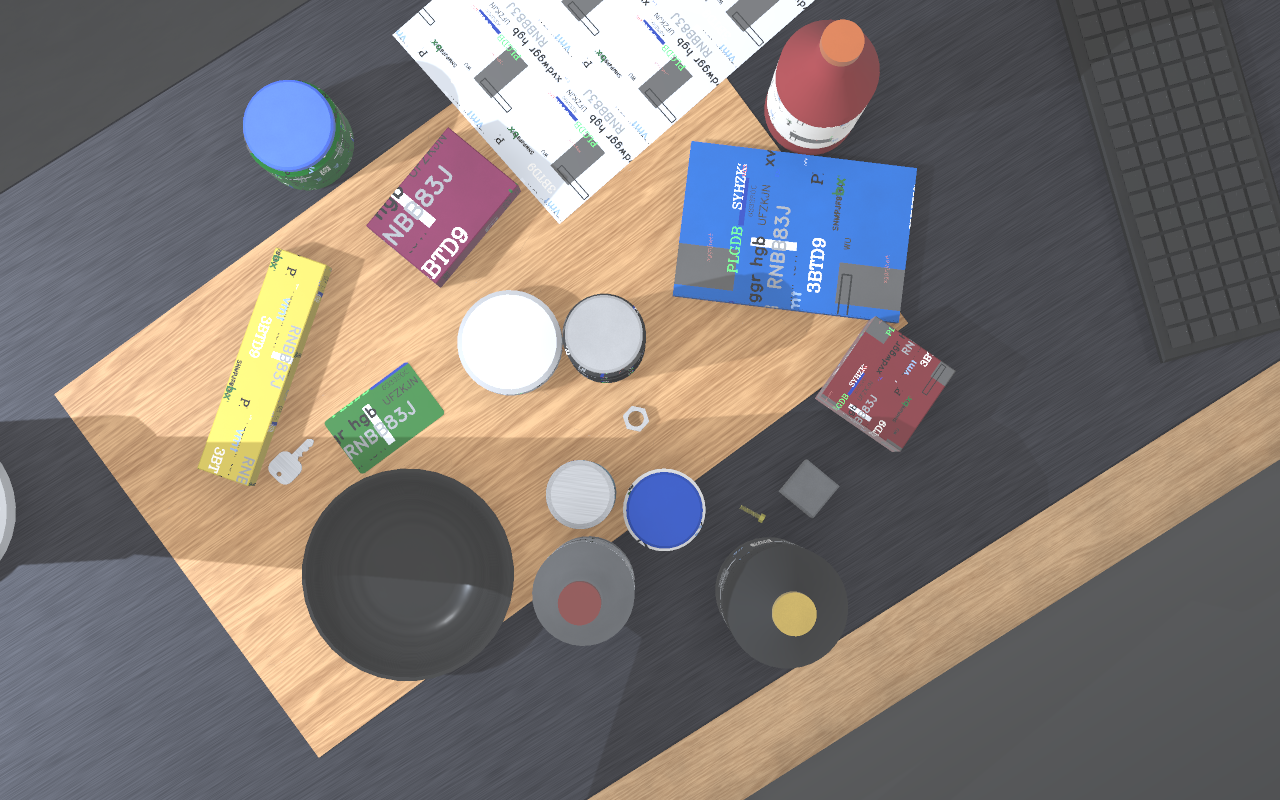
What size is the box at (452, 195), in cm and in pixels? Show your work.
Physical size ≈ 10.3 cm
Opposite edges: (403, 256), (484, 158)
Apparent size = sqrt((484 - 403)^2 + (256 - 158)^2) = 127 px
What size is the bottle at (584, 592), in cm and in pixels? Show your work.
Physical size ≈ 8.1 cm
Opposite edges: (547, 630), (624, 553)
Apparent size = sqrt((624 - 547)^2 + (630 - 553)^2) = 109 px
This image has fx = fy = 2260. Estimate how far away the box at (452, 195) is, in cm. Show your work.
Distance from the camera = focal length * physical size / apparent size = 2260 * 10.3 / 127 = 183.3 cm
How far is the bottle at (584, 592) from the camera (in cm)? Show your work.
Distance from the camera = focal length * physical size / apparent size = 2260 * 8.1 / 109 = 167.9 cm
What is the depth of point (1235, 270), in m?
1.86
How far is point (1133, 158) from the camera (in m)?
1.86
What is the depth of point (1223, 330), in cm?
185.7
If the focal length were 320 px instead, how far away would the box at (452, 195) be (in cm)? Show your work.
Distance from the camera = focal length * physical size / apparent size = 320 * 10.3 / 127 = 26.0 cm
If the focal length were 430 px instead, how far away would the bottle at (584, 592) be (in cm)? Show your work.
Distance from the camera = focal length * physical size / apparent size = 430 * 8.1 / 109 = 32.0 cm
